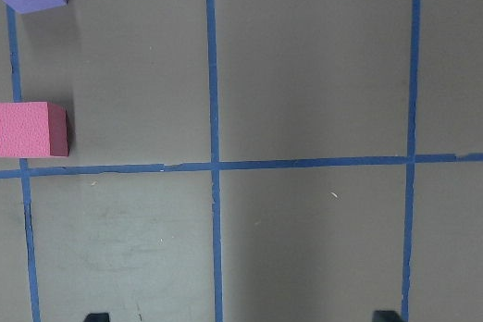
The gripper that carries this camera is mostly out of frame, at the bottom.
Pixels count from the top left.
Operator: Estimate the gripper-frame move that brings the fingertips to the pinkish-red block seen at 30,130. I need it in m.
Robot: It's 0.214 m left, 0.064 m up and 0.330 m forward.
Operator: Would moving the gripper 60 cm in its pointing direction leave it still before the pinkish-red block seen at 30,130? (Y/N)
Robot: N
